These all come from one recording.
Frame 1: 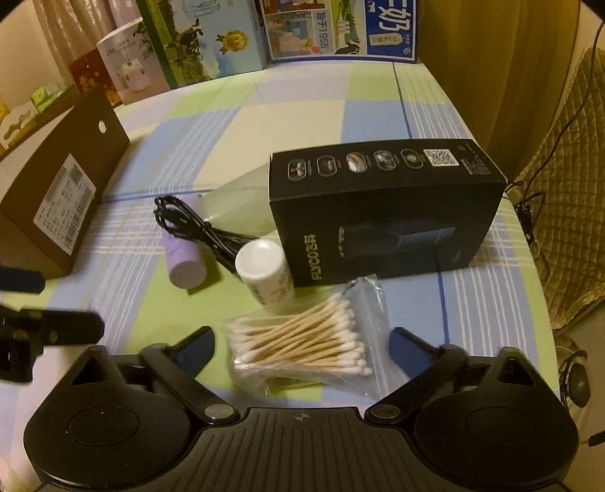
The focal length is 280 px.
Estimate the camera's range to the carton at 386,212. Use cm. Approximately 13.5 centimeters.
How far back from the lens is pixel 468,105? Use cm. 52.4 centimeters from the camera.
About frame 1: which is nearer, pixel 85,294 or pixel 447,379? I'd say pixel 447,379.
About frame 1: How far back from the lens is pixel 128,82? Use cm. 42.7 centimeters or so.
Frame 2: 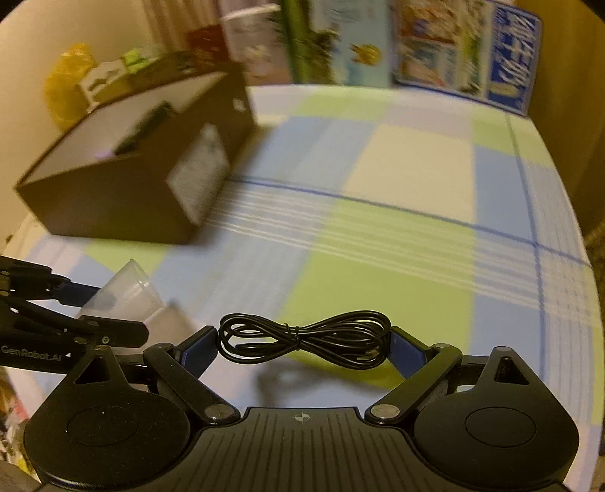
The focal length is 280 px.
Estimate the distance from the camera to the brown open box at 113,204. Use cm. It's 24.1 centimeters away.
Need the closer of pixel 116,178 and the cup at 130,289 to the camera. The cup at 130,289.
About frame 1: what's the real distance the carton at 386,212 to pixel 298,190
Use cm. They're about 4.5 centimeters apart.
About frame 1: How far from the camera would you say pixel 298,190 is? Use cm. Close to 12.9 centimeters.
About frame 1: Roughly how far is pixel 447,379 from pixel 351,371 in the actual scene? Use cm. I get 7.8 centimeters.
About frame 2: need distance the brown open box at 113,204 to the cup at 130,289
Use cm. I'd say 12.4 centimeters.
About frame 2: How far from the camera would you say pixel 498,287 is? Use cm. Approximately 20.1 centimeters.
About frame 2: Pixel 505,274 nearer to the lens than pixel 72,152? yes
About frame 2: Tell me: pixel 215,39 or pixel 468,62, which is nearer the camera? Pixel 468,62 is closer.
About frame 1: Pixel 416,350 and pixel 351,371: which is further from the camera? I'd go with pixel 351,371.
